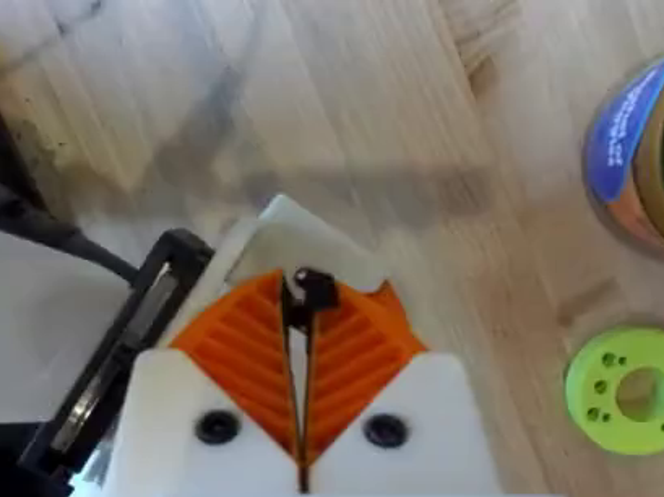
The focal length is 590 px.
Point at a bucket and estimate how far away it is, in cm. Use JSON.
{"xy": [627, 130], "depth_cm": 32.4}
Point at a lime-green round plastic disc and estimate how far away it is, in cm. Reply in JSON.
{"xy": [619, 351], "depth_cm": 39.1}
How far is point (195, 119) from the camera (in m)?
0.389
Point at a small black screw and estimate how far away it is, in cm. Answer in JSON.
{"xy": [219, 423], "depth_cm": 13.8}
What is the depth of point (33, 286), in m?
0.169
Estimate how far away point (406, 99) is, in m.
0.387
